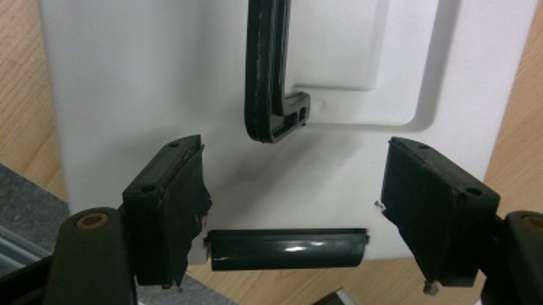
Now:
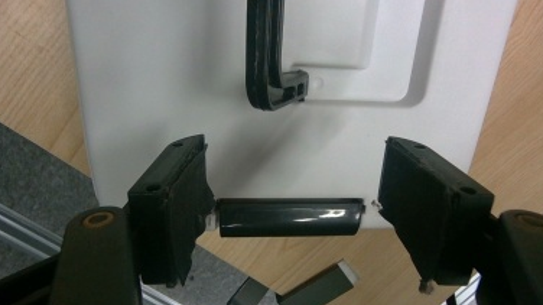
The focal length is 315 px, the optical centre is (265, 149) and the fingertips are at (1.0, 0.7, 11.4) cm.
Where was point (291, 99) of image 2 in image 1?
[293, 127]
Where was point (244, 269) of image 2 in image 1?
[237, 299]
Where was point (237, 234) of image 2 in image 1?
[230, 268]
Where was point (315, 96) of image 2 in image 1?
[317, 119]
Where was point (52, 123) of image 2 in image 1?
[26, 145]
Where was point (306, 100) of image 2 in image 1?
[308, 124]
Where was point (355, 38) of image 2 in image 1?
[361, 57]
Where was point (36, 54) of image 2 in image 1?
[8, 68]
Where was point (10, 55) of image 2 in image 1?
out of view
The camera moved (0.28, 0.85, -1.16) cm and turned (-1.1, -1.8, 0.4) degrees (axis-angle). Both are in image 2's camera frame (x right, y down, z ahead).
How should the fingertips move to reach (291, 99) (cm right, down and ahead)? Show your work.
Same point in image 1: (293, 127)
Lens distortion: small
With the camera's turn undone = (293, 127) rotated by (1.1, 1.8, -0.4) degrees = (303, 121)
Disparity in y = 121 - 99 = 22 px
Pixels from centre = 121 - 149 = -28 px
Depth = (focal length · move down - pixels from centre · move ahead) / disparity = (315 · 0.85 - (-28) · (-1.16)) / 22 = (267.75 - 32.48) / 22 = 235.27 / 22 = 10.7 cm
Right of the camera = (x - centre x) · depth / focal length = (291 - 265) · 10.7 / 315 = 0.9 cm
Down from the camera = (y - centre y) · depth / focal length = (99 - 149) · 10.7 / 315 = -1.7 cm
Offset = (right, down, depth) - fingertips = (0.9, -1.7, 10.7) - (1.0, 0.7, 11.4) = (-0.1, -2.4, -0.7) cm
Is that point where the fingertips would close? no
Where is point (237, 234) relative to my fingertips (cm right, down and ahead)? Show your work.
Same point in image 1: (230, 268)
Lens distortion: small
With the camera's turn undone = (230, 268) rotated by (1.1, 1.8, -0.4) degrees = (241, 261)
Disparity in y = 261 - 234 = 27 px
Pixels from centre = 261 - 149 = 112 px
Depth = (focal length · move down - pixels from centre · move ahead) / disparity = (315 · 0.85 - 112 · (-1.16)) / 27 = (267.75 - (-129.92)) / 27 = 397.67 / 27 = 14.7 cm
Right of the camera = (x - centre x) · depth / focal length = (237 - 265) · 14.7 / 315 = -1.3 cm
Down from the camera = (y - centre y) · depth / focal length = (234 - 149) · 14.7 / 315 = 4.0 cm
Offset = (right, down, depth) - fingertips = (-1.3, 4.0, 14.7) - (1.0, 0.7, 11.4) = (-2.3, 3.3, 3.3) cm
Is that point where the fingertips would close? no
